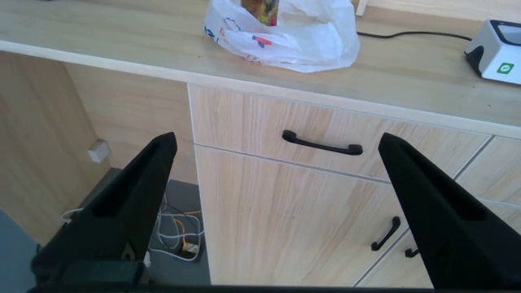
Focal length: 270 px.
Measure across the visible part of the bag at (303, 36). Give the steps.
Actual size ≈ 24.4 cm
Edge pixels: (209, 36), (357, 36)
Apparent size = 357 − 209 = 148 px
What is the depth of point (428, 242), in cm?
9.3
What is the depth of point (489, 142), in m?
0.382
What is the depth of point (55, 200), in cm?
111.8
